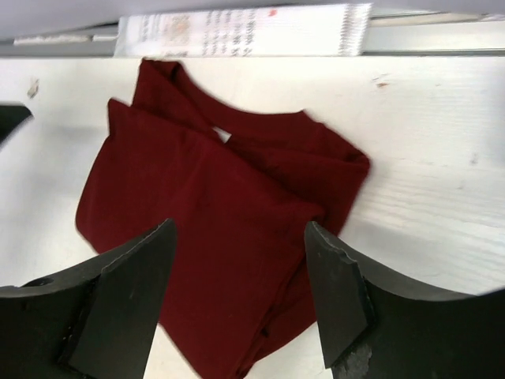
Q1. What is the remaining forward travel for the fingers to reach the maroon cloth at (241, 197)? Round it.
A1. 7 cm

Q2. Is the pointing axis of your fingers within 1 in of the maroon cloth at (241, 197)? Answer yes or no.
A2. no

